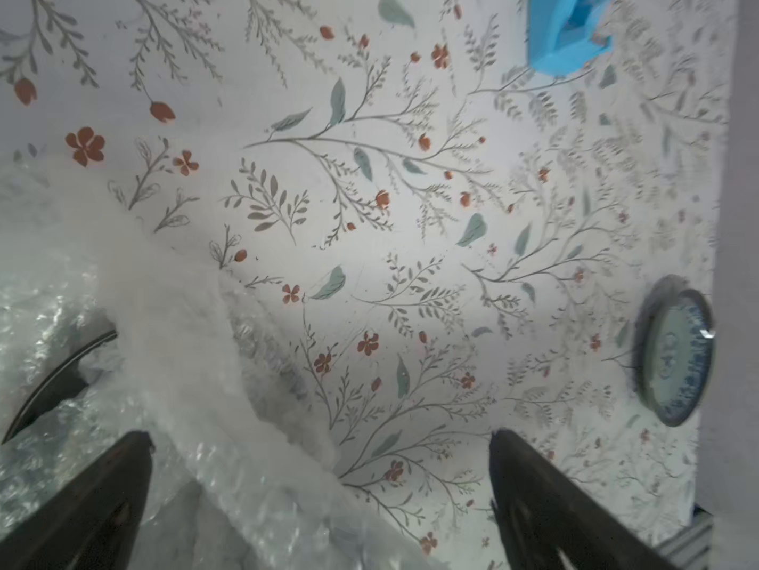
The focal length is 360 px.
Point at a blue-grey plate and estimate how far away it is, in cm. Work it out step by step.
Position in the image: (682, 333)
Endpoints: (666, 424), (688, 289)
Apparent size = sqrt((688 - 666)^2 + (424 - 289)^2) = 137 px
True size: about 15.8 cm
Depth = focal length * true size / apparent size = 360 * 15.8 / 137 = 41.5 cm
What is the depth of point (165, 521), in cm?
18.6
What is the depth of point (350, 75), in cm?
22.5
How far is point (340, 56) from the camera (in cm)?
22.1
